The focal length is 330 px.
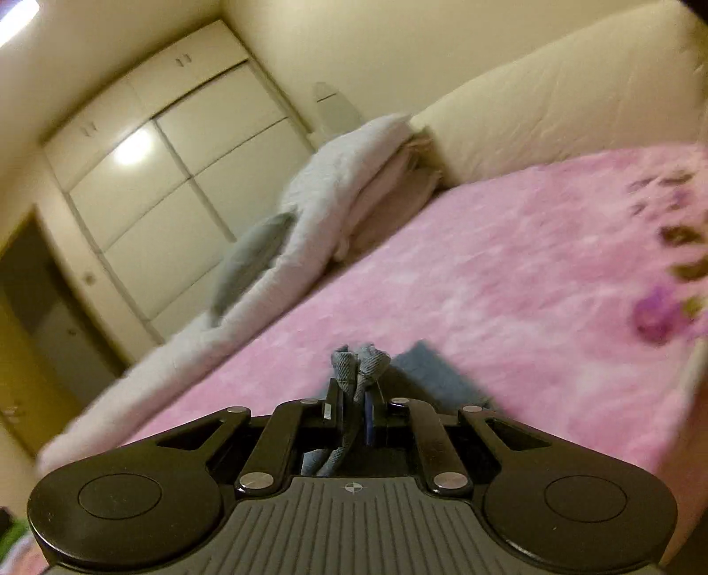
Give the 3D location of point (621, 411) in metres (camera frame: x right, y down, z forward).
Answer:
(0.152, 0.060, 0.134)

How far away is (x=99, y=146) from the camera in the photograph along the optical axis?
5.396ft

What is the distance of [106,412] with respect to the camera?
77.9cm

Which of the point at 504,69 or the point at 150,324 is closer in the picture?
the point at 504,69

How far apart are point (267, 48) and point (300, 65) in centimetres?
45.8

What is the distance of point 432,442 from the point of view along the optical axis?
0.07 metres

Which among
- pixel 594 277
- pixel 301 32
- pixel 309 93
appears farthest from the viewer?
pixel 309 93

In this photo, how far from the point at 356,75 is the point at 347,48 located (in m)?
0.14

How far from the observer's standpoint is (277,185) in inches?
83.02

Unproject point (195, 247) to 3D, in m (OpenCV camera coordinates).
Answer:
(-1.065, -0.398, 2.001)

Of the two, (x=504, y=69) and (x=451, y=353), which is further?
(x=504, y=69)

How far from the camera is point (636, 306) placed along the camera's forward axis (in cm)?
17.3

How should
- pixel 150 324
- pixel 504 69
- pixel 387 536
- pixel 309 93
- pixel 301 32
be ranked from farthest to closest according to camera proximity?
1. pixel 150 324
2. pixel 309 93
3. pixel 301 32
4. pixel 504 69
5. pixel 387 536

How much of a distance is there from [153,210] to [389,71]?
5.701 ft

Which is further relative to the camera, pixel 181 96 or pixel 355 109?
pixel 181 96

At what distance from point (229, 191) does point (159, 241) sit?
1.933 feet

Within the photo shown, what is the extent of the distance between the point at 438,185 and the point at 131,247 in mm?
2003

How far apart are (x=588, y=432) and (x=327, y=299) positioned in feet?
1.84

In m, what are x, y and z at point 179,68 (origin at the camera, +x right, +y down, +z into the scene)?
(-1.316, -1.798, 1.726)

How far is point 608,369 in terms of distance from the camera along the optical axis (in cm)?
16.0

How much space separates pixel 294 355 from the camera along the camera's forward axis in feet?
1.74

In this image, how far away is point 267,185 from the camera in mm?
2089

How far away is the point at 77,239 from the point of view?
165.8 centimetres
